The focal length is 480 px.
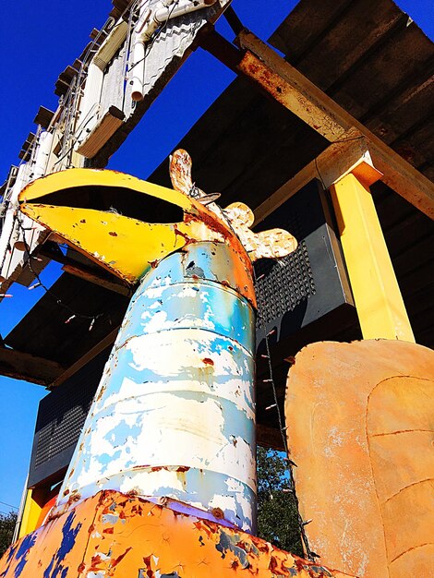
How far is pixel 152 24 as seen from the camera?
10.1 ft

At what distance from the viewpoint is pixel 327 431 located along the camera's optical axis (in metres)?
1.02

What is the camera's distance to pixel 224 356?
0.99m

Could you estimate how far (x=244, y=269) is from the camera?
1312mm

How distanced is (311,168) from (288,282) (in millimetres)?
865

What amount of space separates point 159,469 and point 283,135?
2617 mm

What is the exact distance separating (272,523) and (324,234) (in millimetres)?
14279

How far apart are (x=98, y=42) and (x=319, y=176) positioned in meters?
2.98

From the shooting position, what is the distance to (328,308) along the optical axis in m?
2.17

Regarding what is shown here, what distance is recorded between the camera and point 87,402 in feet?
13.1

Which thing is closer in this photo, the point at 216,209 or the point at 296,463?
the point at 296,463

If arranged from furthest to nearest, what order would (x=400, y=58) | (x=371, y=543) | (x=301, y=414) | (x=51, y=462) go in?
(x=51, y=462) > (x=400, y=58) > (x=301, y=414) > (x=371, y=543)

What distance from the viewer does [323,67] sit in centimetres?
259

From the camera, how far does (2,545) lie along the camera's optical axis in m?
19.0

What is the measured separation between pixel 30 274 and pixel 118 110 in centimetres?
146

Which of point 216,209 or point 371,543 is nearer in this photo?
point 371,543

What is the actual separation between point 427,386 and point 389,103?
197cm

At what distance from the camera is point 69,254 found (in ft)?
11.5

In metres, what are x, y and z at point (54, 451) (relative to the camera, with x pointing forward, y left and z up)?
(4.25, 1.45, -1.45)

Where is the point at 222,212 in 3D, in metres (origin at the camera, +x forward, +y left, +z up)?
(1.56, -0.02, 0.25)

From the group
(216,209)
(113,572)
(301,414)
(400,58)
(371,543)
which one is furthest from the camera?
(400,58)

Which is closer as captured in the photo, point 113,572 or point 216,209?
point 113,572

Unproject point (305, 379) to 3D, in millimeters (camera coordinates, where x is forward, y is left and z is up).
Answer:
(1104, -205, -209)
